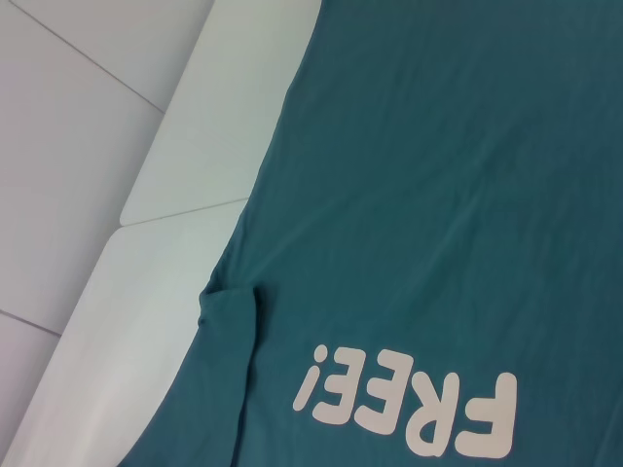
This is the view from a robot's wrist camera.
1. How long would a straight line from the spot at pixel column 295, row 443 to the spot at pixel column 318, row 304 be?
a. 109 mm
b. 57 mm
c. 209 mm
a. 109 mm
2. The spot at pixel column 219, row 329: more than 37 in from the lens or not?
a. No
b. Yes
a. No
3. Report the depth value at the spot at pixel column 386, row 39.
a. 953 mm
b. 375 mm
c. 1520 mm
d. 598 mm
d. 598 mm
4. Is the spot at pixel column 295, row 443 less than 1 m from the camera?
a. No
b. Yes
b. Yes
